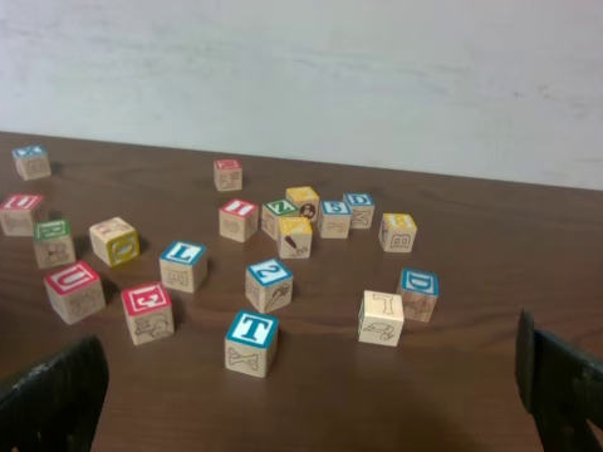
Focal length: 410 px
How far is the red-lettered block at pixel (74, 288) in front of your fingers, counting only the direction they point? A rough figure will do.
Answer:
0.18 m
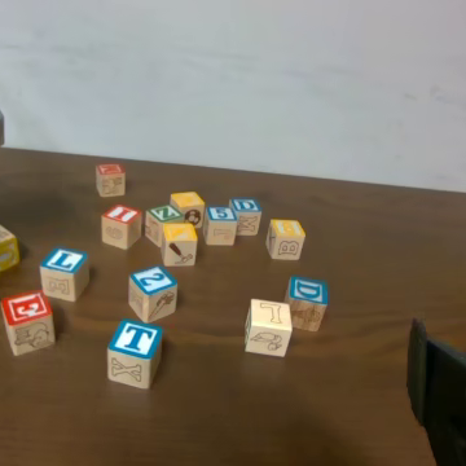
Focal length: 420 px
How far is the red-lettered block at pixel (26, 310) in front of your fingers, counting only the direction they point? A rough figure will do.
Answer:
0.17 m
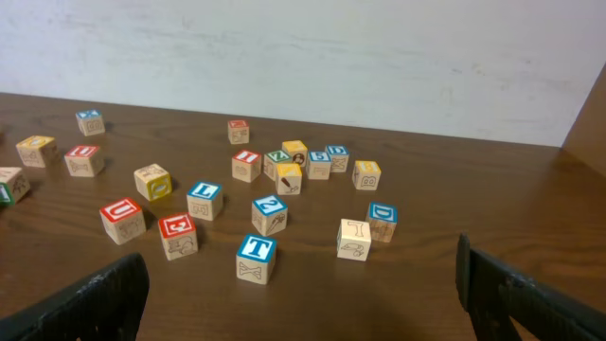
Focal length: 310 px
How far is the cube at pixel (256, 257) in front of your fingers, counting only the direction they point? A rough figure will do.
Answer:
0.14 m
